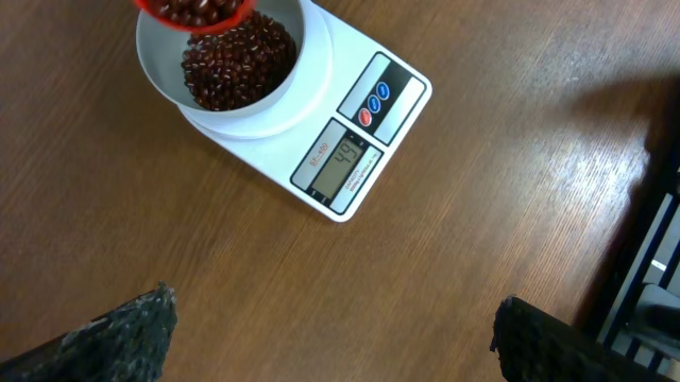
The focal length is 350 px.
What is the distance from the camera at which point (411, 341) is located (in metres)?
0.302

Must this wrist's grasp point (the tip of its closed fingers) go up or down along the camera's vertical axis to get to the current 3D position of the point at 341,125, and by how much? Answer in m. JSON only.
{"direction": "up", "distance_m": 0.091}

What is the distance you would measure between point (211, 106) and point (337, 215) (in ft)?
0.445

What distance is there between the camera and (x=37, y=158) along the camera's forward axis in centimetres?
32.0

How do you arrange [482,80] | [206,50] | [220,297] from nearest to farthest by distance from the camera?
1. [206,50]
2. [220,297]
3. [482,80]

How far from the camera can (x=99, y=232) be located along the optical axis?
1.025 ft

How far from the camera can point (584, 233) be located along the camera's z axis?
312 mm

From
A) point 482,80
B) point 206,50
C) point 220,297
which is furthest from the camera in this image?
point 482,80

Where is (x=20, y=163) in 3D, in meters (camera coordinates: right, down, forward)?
(-0.300, -0.026, 0.320)

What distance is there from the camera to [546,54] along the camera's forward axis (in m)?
0.330

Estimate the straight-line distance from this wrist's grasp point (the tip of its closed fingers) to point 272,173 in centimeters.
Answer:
21.3

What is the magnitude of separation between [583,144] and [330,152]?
0.780ft

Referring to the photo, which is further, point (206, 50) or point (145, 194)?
point (145, 194)

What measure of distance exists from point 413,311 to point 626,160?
9.60 inches

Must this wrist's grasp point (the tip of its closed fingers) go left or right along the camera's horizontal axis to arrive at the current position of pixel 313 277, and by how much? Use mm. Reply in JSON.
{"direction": "left", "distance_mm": 23}

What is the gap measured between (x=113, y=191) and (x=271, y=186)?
147mm

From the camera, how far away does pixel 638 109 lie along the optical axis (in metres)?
0.324

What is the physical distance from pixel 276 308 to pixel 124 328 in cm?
24.3

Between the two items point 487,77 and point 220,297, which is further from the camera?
point 487,77

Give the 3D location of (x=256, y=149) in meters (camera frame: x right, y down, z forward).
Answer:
(-0.072, -0.037, 0.295)

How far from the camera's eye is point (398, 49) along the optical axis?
0.331 m

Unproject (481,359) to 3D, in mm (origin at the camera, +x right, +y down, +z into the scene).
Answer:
(124, 147, 300)

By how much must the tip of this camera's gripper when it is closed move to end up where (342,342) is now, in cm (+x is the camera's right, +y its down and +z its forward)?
(0.3, 9.8, 20.6)

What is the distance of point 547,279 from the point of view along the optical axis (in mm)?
308

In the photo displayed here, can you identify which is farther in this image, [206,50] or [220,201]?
[220,201]

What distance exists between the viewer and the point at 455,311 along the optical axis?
0.999 feet

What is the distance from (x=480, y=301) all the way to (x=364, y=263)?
108 mm
